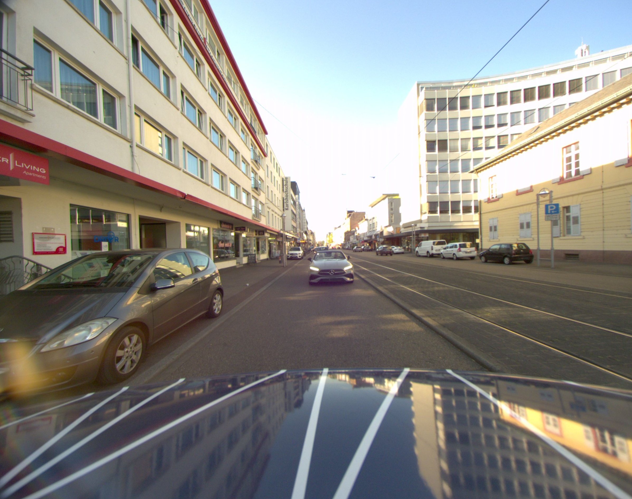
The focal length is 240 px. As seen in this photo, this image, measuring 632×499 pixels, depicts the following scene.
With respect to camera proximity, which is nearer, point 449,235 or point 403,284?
point 403,284

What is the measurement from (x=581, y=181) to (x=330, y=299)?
60.9ft

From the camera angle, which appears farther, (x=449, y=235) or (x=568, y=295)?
(x=449, y=235)

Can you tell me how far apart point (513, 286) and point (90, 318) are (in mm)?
10972

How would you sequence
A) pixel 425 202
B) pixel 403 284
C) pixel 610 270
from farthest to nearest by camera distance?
pixel 425 202 → pixel 610 270 → pixel 403 284

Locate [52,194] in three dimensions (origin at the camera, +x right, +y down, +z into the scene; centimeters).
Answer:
(-635, -132, 609)

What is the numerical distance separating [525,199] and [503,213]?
8.15 ft

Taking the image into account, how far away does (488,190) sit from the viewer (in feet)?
74.0

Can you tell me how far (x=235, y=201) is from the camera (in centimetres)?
1880

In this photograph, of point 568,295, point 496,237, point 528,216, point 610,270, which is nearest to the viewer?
point 568,295

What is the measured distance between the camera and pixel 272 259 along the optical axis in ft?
99.8

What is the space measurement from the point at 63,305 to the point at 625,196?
2204 centimetres

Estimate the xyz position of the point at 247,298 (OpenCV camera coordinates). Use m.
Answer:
(-2.27, 1.65, 8.19)

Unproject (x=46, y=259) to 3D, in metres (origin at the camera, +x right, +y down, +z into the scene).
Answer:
(-6.34, 0.22, 5.97)

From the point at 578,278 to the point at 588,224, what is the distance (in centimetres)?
719

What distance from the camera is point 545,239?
55.4ft

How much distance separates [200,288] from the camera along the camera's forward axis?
478 cm

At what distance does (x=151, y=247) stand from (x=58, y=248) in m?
6.18

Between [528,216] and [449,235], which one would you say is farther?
[449,235]

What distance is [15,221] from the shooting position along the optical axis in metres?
5.44

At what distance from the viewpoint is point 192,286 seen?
4.60m

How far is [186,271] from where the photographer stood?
4.72 metres

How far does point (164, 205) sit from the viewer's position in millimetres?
9477
